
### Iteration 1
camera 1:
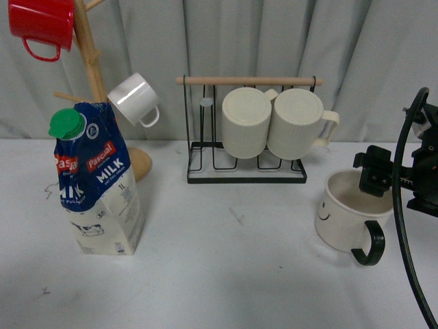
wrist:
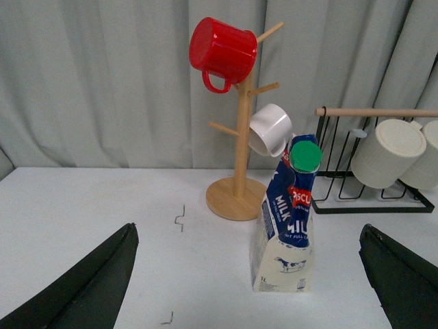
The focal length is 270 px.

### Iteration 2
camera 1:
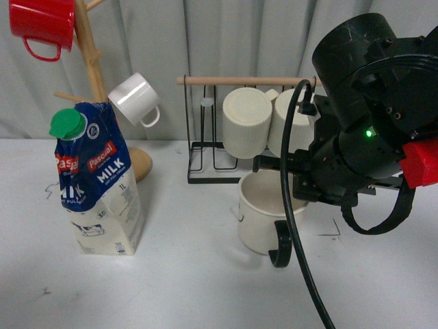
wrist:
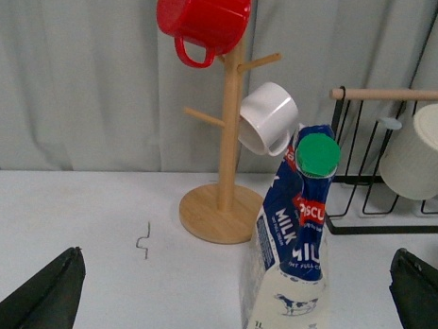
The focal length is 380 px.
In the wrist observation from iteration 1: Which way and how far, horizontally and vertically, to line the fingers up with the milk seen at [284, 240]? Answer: right 2.4 inches, then down 5.6 inches
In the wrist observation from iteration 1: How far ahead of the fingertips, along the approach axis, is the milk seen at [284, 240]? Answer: 5.4 inches
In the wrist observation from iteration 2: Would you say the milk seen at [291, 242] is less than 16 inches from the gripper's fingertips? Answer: yes
